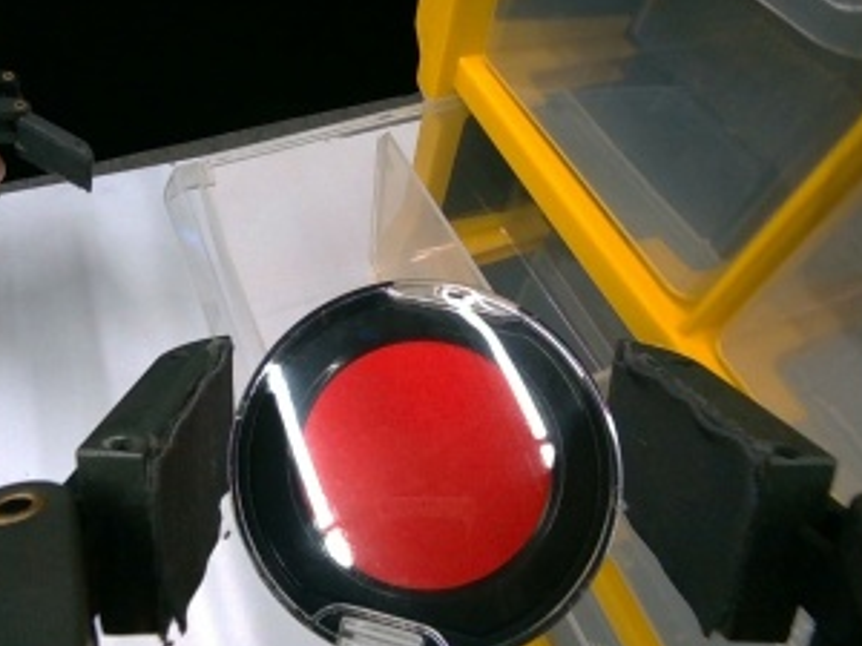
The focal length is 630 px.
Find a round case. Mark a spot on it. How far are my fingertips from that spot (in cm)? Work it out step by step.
Where the fingertips would meet: pixel (407, 369), depth ≈ 11.2 cm
Round case: pixel (426, 472), depth ≈ 8.1 cm
Ahead = object depth − fingertip depth = 8.1 − 11.2 = -3.1 cm
Right of the fingertips ≈ 0.0 cm
Down from the fingertips ≈ 1.2 cm
Straight-line distance = √(ahead² + right² + down²) = √((-3.1)² + 0.0² + 1.2²) = 3.3 cm
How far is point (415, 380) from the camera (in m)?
0.085
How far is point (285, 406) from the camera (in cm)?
8.6
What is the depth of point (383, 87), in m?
1.310
